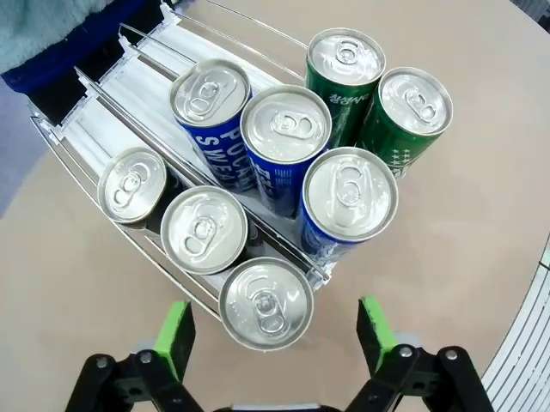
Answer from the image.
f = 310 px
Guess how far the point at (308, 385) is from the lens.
That's 0.263 m.
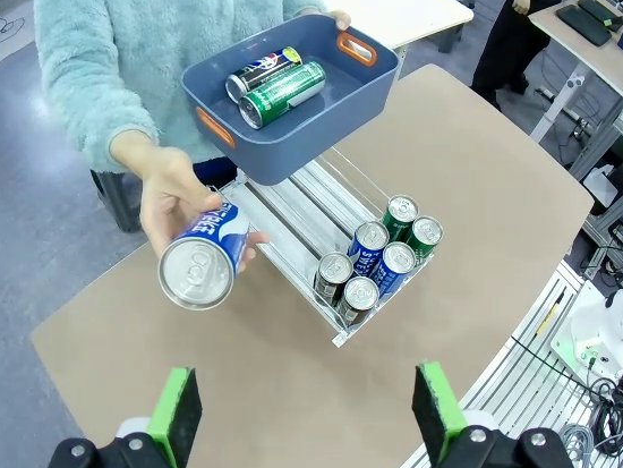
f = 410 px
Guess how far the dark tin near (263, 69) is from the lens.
That's 0.565 m.
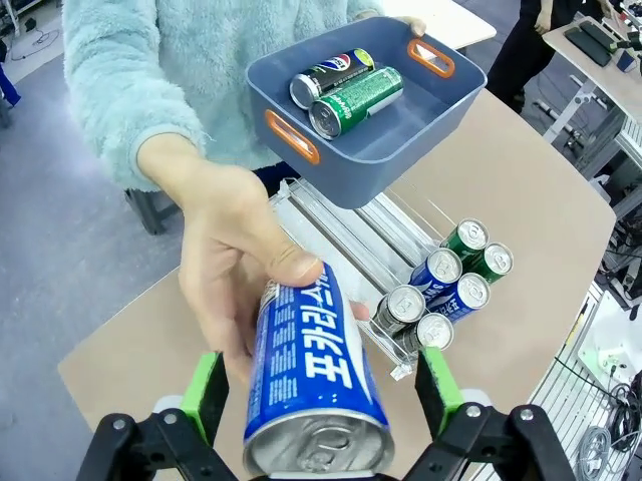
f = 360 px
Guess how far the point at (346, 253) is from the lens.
That's 0.616 m.
